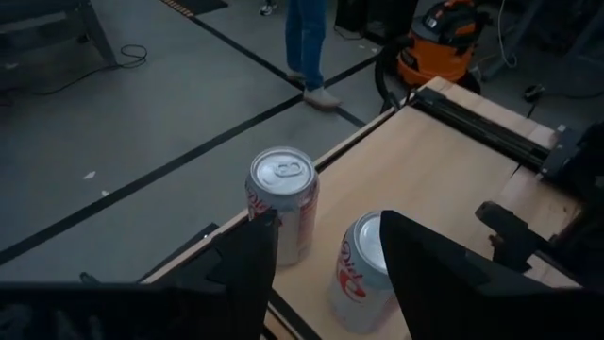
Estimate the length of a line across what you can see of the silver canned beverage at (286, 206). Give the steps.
Real size ≈ 5.8 cm
Opposite edges: (248, 206), (315, 206)
Apparent size = 315 − 248 = 67 px
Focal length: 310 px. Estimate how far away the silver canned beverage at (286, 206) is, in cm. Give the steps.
Depth = focal length × real size / apparent size = 310 × 5.8 / 67 = 26.8 cm
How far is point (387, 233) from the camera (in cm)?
9.9
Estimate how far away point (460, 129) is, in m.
0.736
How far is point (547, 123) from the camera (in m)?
2.252
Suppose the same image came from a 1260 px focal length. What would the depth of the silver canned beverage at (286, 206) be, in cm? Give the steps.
Depth = focal length × real size / apparent size = 1260 × 5.8 / 67 = 109.1 cm
